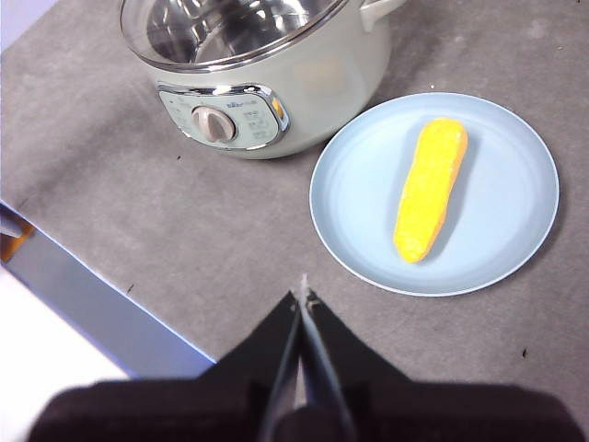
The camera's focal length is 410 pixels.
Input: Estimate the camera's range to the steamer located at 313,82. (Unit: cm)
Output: 34.9
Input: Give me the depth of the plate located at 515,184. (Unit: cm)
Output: 35.1
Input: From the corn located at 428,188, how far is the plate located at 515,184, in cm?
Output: 8.0
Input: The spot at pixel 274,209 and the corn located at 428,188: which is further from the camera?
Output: spot at pixel 274,209
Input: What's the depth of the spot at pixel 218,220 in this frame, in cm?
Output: 42.1
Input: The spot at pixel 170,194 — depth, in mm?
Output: 455
